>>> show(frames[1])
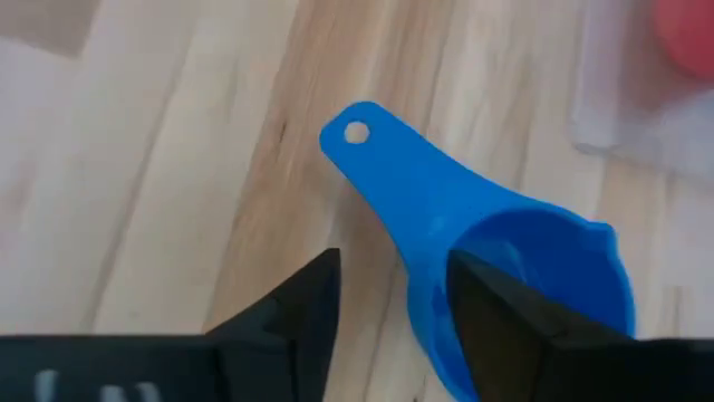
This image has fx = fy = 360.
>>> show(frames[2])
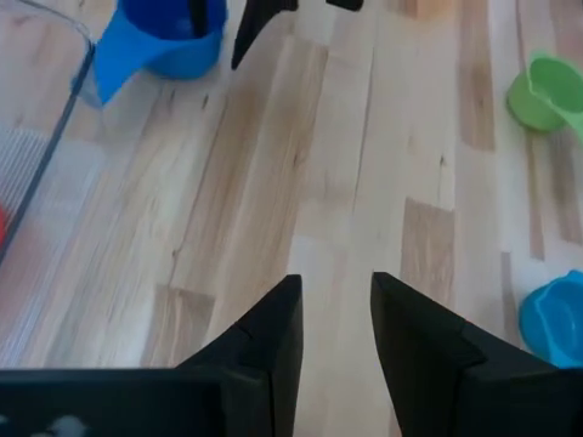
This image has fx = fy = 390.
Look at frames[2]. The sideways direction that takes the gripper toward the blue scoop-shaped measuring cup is left.
